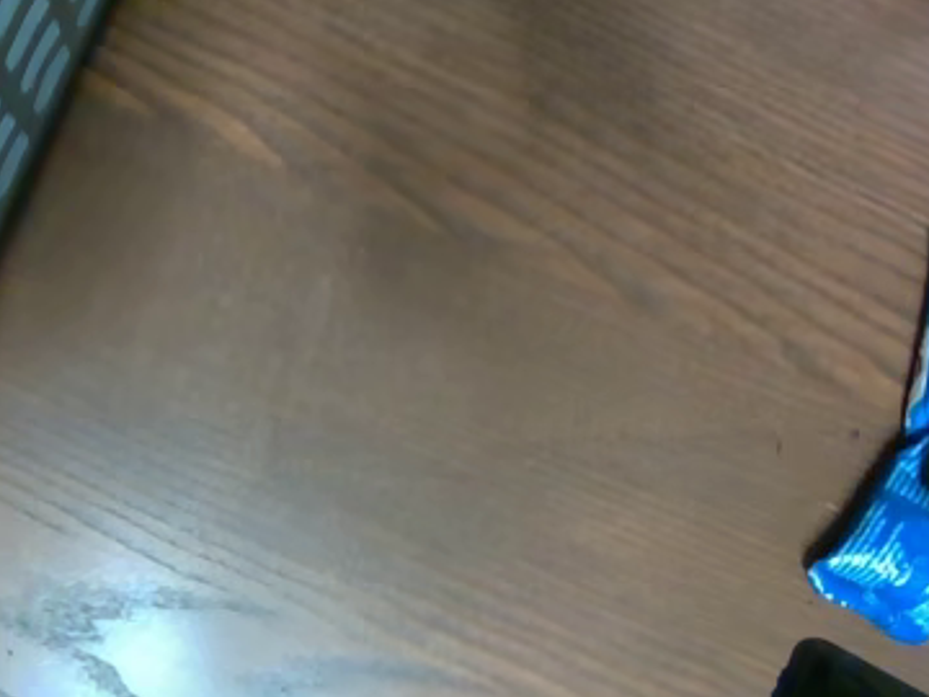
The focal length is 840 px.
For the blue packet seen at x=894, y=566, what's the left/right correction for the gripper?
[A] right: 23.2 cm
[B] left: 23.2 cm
A
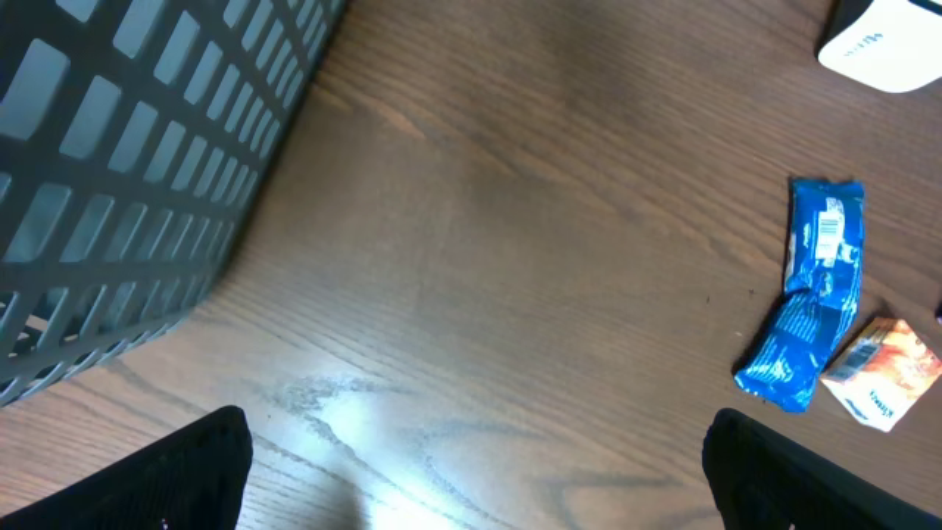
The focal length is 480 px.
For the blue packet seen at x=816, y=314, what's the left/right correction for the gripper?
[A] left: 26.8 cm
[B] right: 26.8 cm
B
